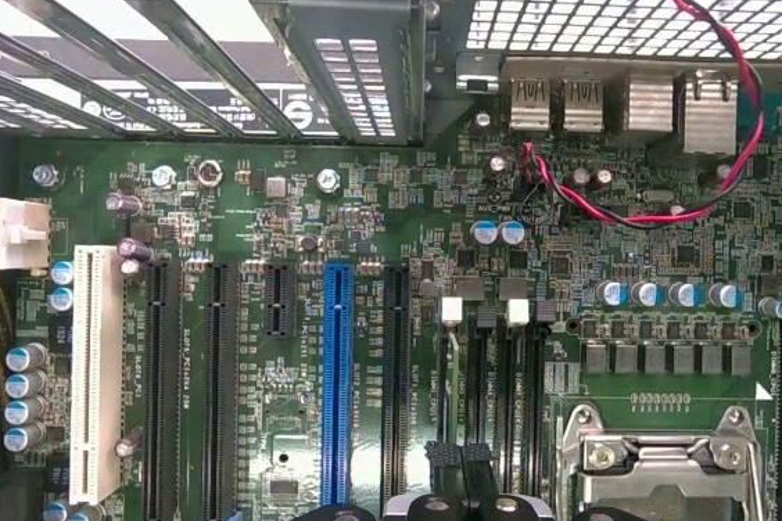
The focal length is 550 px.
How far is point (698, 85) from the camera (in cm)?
16.9
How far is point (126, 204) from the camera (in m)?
0.187
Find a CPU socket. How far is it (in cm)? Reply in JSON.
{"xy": [666, 464], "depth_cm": 19.2}
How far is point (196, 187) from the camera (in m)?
0.195
